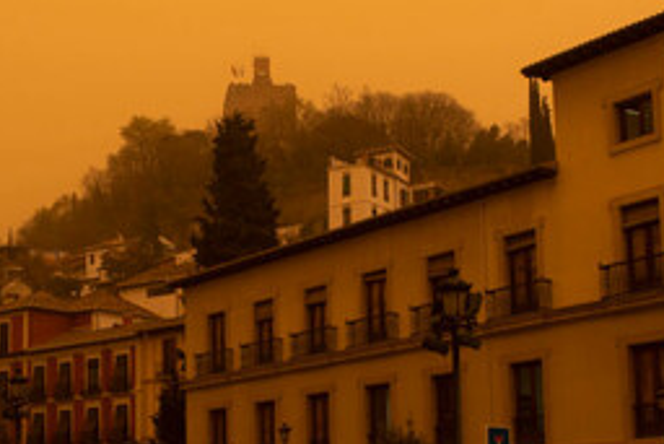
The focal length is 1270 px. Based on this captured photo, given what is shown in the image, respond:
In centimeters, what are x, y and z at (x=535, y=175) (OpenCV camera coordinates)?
(571, -128, 3632)

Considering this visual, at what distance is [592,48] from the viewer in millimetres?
34866

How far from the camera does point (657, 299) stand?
3210 centimetres

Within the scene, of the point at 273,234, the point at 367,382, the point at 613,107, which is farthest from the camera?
the point at 273,234

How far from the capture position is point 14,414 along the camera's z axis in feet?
84.2

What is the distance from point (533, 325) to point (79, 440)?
3823 centimetres

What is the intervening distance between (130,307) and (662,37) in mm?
45728

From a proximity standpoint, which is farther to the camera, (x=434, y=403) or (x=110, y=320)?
(x=110, y=320)

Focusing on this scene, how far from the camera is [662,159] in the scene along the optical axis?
108ft

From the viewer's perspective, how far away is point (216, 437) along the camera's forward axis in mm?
47894

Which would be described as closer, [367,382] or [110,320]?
[367,382]

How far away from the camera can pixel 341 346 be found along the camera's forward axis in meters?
42.7

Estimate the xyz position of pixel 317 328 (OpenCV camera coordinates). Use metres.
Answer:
(-0.50, 3.70, 44.06)

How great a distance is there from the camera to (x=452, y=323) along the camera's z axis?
15725 mm

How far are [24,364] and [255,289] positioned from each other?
28302 mm

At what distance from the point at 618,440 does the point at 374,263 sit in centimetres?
1179

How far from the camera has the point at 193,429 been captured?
48616 mm

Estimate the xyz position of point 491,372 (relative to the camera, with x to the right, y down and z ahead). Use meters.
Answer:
(4.64, 4.40, 37.09)

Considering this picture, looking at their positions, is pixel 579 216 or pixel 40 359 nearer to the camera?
pixel 579 216

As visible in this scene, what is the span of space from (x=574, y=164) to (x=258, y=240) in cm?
3425

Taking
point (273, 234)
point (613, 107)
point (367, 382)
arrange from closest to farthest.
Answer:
point (613, 107), point (367, 382), point (273, 234)

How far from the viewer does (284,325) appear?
149ft

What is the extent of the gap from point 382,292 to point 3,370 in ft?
122
